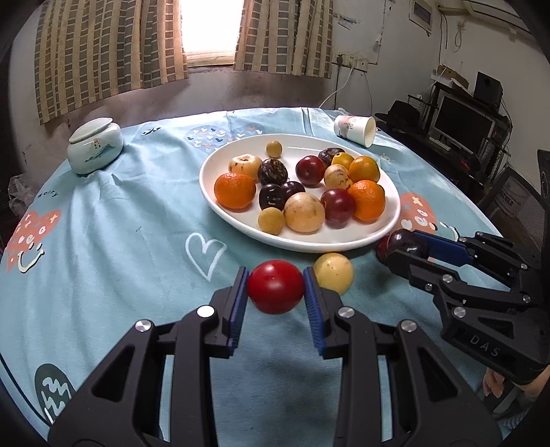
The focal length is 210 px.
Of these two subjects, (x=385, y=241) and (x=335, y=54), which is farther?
(x=335, y=54)

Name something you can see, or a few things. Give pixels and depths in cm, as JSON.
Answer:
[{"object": "red fruit", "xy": [275, 292], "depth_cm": 10.3}]

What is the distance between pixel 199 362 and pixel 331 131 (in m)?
0.53

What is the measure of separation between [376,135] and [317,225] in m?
0.41

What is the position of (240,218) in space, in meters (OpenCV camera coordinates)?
(-0.036, 0.000, 0.218)

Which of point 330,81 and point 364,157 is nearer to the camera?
point 364,157

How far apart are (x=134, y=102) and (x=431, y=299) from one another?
1.20 meters

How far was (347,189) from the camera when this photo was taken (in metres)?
0.24

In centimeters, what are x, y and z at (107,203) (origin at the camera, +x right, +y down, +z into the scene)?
(-23.7, -2.1, 22.9)

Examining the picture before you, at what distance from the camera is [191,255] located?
0.603 feet

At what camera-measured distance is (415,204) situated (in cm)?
27.5

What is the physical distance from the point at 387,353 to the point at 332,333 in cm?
2.6

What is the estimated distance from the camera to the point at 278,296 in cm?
10.3

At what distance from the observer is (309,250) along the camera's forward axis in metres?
0.18

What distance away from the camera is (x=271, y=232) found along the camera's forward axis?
198 mm

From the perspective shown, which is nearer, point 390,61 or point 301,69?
point 301,69

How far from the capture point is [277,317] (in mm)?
152

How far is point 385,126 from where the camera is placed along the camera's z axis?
1094mm
